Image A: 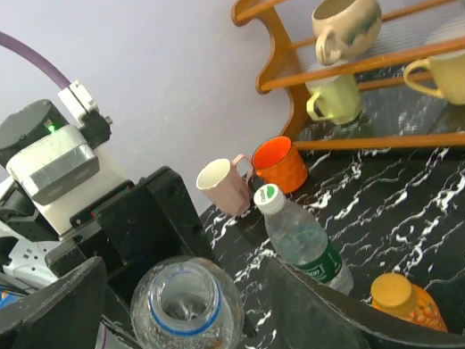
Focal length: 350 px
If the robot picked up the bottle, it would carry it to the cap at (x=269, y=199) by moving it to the left in the frame.
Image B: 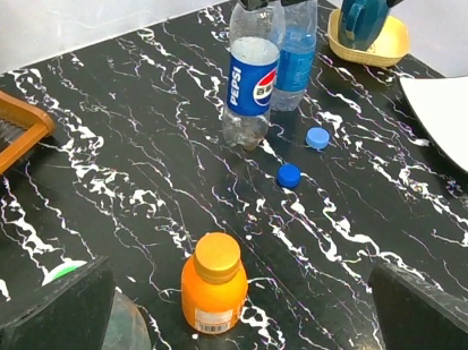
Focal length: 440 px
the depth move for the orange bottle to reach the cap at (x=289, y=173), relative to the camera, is farther
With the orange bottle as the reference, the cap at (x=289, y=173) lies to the right in the picture.
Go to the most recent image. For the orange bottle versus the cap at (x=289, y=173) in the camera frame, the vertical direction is down.
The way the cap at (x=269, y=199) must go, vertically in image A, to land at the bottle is down.
